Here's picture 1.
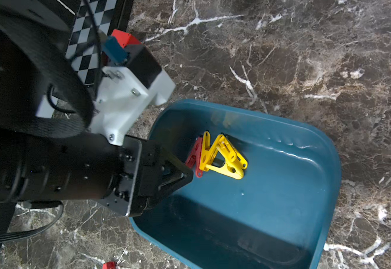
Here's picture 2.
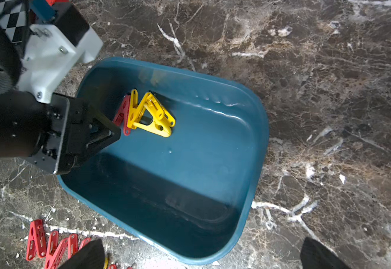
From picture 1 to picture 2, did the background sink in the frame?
no
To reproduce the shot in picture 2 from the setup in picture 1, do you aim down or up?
down
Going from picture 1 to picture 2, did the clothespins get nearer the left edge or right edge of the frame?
left edge
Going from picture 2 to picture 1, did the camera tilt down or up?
up
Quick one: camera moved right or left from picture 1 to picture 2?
right
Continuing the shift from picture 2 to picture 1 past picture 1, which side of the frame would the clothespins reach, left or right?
right
